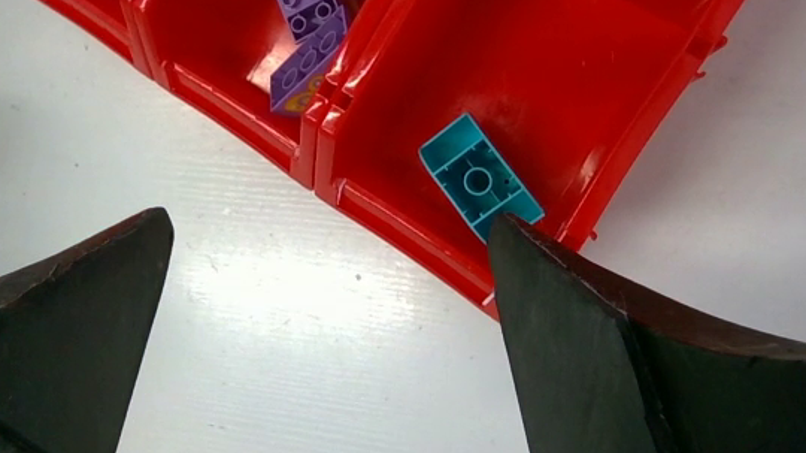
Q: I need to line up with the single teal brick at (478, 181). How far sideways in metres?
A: 0.069 metres right
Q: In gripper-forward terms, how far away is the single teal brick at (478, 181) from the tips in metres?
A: 0.093 metres
